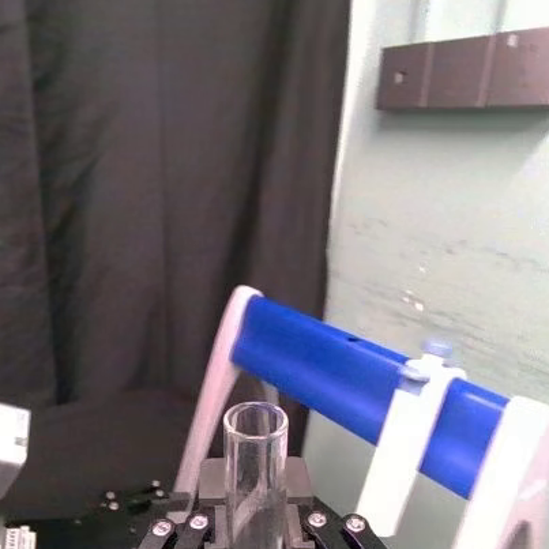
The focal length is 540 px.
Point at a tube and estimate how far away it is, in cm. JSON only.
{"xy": [256, 427], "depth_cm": 14.3}
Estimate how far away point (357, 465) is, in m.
1.036
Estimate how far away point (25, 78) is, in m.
0.662
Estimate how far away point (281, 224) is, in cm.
92.5
